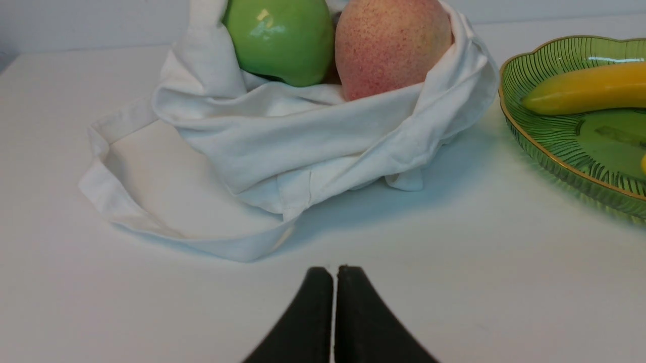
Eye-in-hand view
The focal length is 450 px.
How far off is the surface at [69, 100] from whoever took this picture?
47.1 centimetres.
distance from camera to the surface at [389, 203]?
33.7 centimetres.
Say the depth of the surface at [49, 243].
32.2 centimetres.
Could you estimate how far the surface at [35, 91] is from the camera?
48.7 centimetres.
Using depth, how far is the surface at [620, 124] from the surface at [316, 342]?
41.8 centimetres.
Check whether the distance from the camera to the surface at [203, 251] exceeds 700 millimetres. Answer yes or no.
No.
